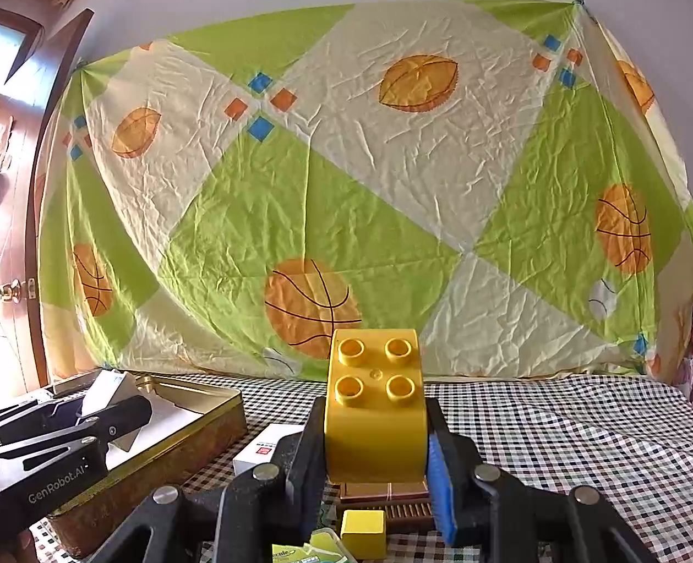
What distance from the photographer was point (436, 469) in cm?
7.8

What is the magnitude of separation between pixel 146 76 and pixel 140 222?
355mm

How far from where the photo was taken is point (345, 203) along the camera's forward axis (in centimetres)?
50.9

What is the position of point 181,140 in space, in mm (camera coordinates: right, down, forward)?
(-313, -274, 547)

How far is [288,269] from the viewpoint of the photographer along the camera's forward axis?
525mm

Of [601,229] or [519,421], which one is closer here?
[519,421]

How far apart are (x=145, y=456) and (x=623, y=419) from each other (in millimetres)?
535

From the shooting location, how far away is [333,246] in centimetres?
51.4

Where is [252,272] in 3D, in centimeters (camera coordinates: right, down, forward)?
(-15.2, -1.7, 53.4)

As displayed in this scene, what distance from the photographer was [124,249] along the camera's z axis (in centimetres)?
59.2

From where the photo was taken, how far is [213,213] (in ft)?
1.765

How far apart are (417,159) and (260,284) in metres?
0.315

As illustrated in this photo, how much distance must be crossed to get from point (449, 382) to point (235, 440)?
0.335m

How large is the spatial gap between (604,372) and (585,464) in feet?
0.978

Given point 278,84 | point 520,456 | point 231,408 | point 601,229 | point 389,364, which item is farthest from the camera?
point 278,84

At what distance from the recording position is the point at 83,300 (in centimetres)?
58.5

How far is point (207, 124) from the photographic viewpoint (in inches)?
21.26

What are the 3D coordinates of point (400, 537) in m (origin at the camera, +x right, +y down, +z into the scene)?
(0.036, 0.183, 0.189)

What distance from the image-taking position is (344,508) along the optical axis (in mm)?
214

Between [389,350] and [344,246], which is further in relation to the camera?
[344,246]

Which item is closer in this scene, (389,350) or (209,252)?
(389,350)

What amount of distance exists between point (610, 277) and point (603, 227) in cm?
8.6

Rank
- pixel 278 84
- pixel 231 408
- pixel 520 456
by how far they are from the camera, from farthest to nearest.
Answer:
pixel 278 84, pixel 231 408, pixel 520 456
